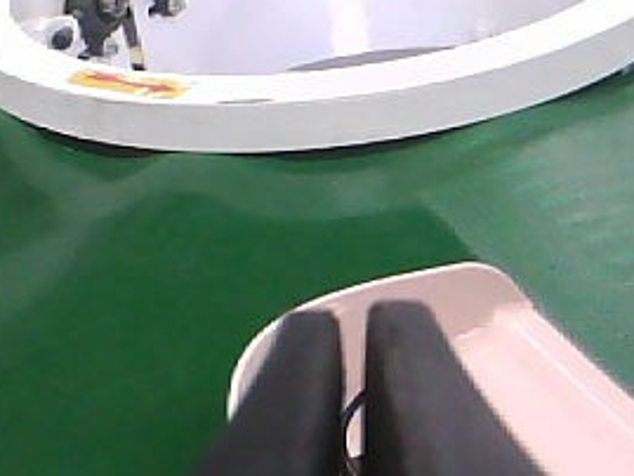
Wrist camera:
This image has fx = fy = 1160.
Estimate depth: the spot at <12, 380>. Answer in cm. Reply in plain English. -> From the viewpoint of this photo, the spot at <12, 380> is 52.9cm away.
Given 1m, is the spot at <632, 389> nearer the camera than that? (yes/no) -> yes
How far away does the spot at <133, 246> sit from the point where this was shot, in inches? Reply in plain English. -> The camera is separated from the spot at <133, 246> by 24.1in.
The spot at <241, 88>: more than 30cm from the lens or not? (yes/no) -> yes
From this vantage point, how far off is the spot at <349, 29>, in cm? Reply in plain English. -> The depth of the spot at <349, 29> is 121.4cm.
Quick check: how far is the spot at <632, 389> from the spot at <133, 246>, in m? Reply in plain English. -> The estimated distance from the spot at <133, 246> to the spot at <632, 389> is 0.269m.
